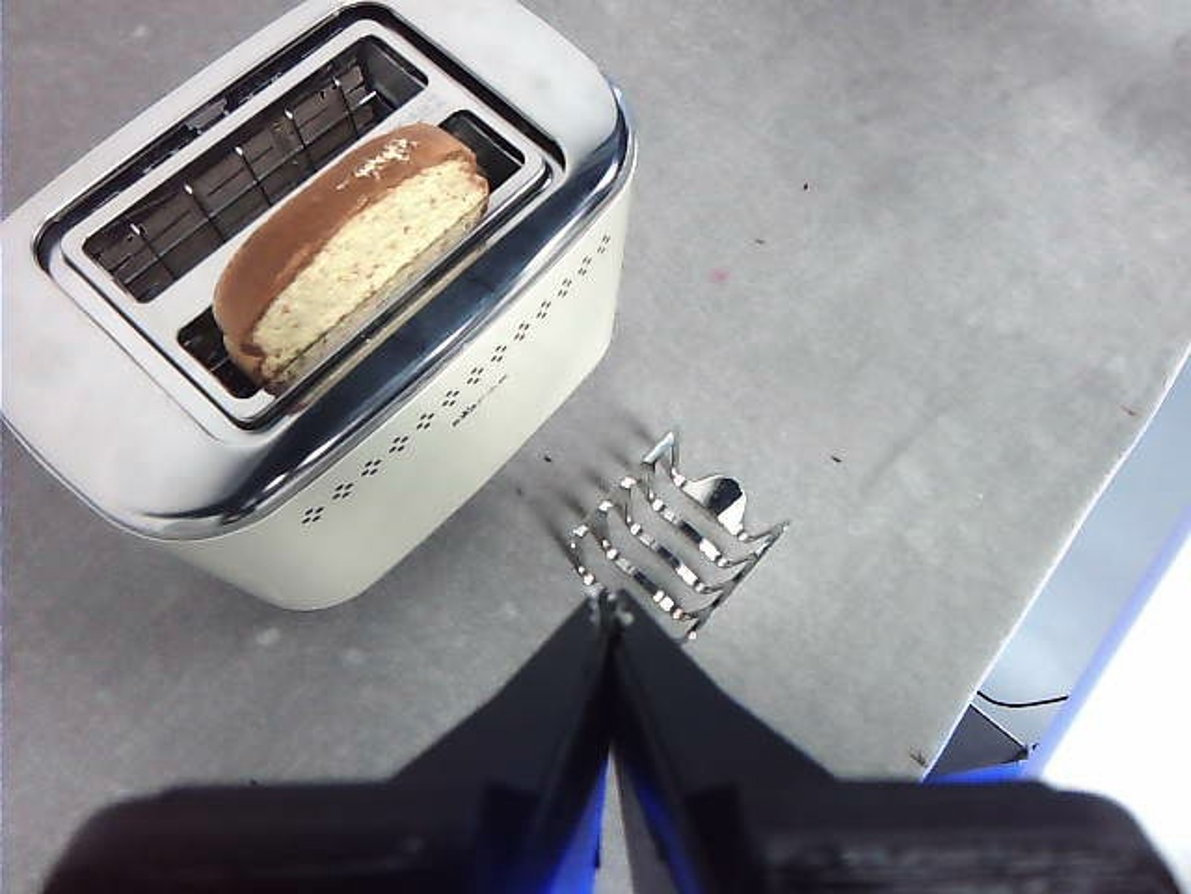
(1) How long is it, the slice? Give it in metres.
Solution: 0.101 m
(2) What's the straight distance from the slice at x=365, y=228 over to the toaster at x=300, y=492? Give it in metres.
Solution: 0.094 m
